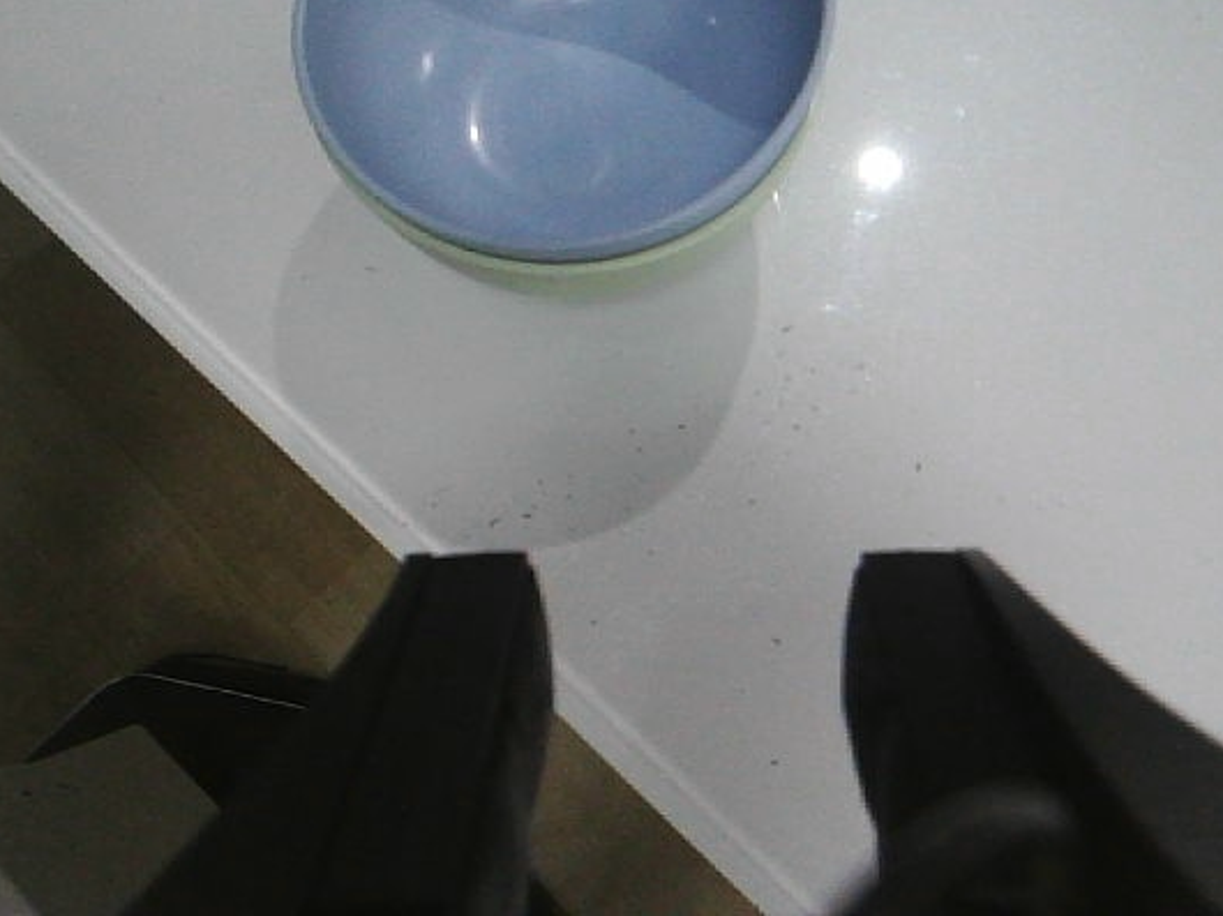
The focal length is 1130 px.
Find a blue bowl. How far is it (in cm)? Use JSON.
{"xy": [564, 5], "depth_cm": 34.1}
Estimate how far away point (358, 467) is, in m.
0.308
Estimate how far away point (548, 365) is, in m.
0.319
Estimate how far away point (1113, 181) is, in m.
0.338
